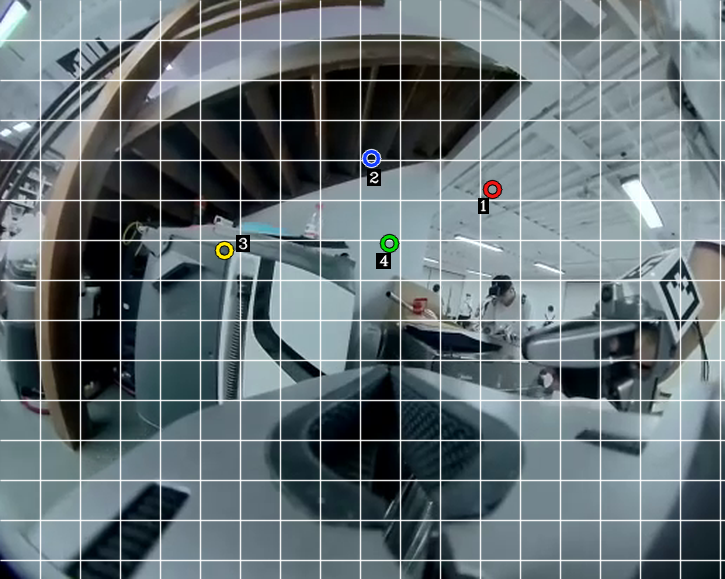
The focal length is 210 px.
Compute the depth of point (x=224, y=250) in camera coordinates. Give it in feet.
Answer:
1.6 ft
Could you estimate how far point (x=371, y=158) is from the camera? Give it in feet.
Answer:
5.3 ft
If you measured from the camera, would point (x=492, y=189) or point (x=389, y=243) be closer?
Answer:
Point (x=389, y=243)
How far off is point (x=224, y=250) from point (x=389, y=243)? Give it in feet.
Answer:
5.3 ft
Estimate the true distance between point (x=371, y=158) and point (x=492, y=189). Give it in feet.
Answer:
5.9 ft
